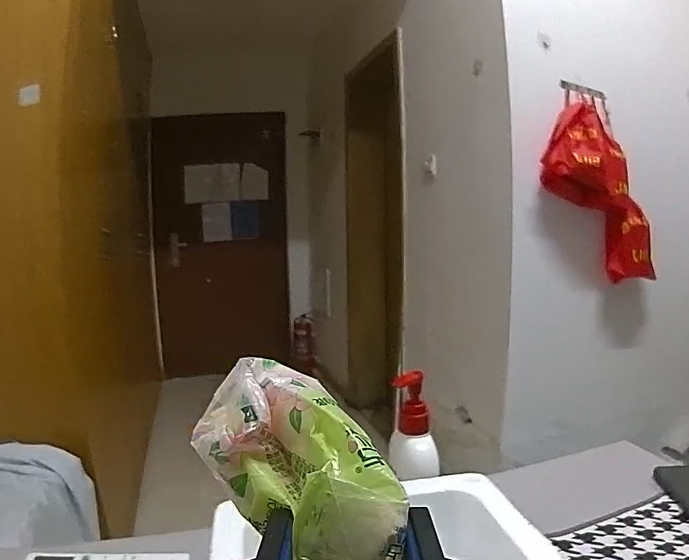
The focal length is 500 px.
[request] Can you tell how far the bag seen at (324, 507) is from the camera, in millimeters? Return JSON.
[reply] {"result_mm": 101}
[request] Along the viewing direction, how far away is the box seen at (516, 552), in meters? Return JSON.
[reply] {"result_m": 0.221}
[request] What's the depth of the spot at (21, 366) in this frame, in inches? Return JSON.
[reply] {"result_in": 46.8}
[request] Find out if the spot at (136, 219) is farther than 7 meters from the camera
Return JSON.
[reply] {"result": false}
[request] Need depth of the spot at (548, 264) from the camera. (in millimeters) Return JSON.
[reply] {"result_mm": 1503}
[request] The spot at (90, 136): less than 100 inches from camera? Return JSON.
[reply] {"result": true}
